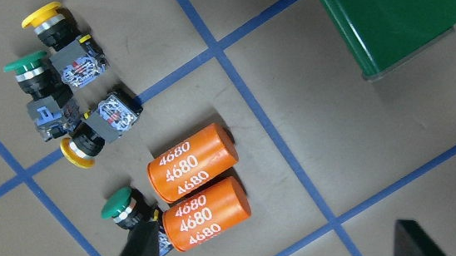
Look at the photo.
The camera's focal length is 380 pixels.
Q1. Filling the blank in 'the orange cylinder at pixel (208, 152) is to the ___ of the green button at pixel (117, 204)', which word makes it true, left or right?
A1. right

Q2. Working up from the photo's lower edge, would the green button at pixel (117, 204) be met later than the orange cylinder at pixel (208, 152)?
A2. no

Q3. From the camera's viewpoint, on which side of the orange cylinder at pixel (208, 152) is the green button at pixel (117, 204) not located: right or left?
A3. right

